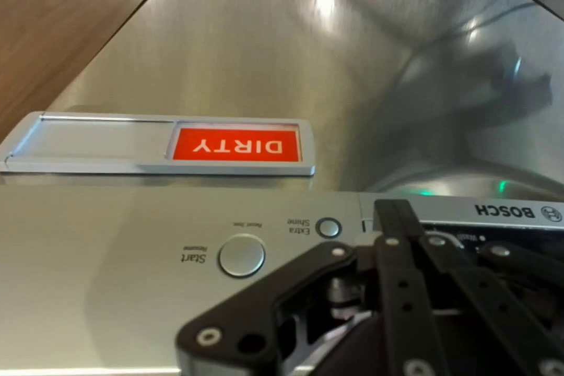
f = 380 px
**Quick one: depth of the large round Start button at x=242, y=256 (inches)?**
Maybe 7.0 inches.

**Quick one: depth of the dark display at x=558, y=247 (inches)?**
Maybe 8.1 inches.

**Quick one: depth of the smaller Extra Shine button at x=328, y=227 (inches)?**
Maybe 7.6 inches.

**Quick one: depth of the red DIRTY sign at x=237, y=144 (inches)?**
Maybe 9.6 inches.

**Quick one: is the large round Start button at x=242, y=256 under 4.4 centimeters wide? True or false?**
true

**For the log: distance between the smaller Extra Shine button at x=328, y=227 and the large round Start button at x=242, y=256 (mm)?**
Close to 45 millimeters.

